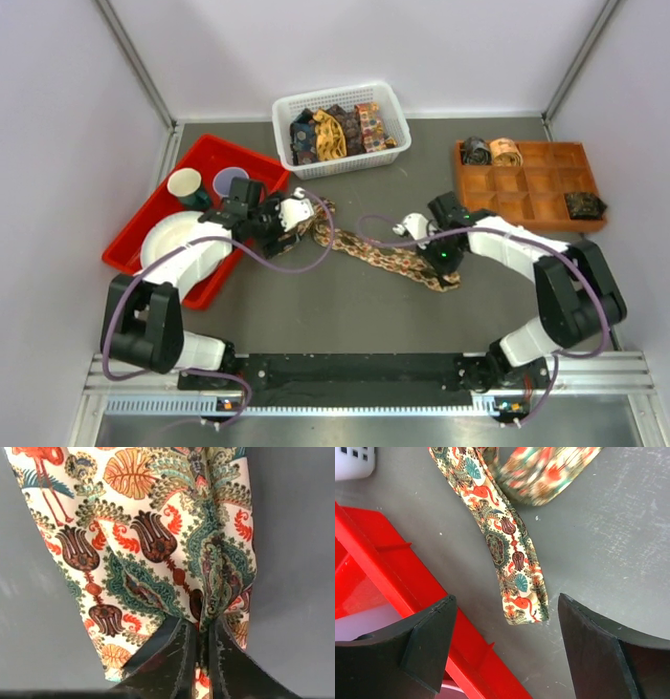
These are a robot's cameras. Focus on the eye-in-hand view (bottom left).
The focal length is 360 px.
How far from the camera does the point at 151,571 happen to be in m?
0.122

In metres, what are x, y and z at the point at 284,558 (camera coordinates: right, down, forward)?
(0.044, -0.005, 0.132)

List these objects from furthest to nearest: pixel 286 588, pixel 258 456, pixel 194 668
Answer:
1. pixel 286 588
2. pixel 258 456
3. pixel 194 668

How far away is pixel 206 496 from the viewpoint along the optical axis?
0.107m

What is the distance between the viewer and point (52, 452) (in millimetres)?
108

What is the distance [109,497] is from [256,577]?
63 millimetres

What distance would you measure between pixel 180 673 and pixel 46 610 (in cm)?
8.7

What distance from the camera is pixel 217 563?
0.384 ft

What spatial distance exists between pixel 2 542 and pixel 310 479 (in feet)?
0.366

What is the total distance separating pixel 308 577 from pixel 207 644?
5.2 centimetres

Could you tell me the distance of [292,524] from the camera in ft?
0.406

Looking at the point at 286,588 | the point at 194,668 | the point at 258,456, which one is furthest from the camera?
the point at 286,588

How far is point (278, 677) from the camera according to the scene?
0.549ft

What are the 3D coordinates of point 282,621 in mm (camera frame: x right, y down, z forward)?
(49, 21, 148)

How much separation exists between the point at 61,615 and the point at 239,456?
3.88 inches

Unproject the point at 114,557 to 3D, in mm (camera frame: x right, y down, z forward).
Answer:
(-18, -5, 125)

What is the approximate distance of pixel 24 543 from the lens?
0.454ft

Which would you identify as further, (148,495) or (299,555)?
(299,555)

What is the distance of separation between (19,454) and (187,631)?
0.240 ft

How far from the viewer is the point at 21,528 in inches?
5.32

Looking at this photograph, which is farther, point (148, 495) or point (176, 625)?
point (176, 625)

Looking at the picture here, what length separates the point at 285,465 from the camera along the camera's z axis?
113mm
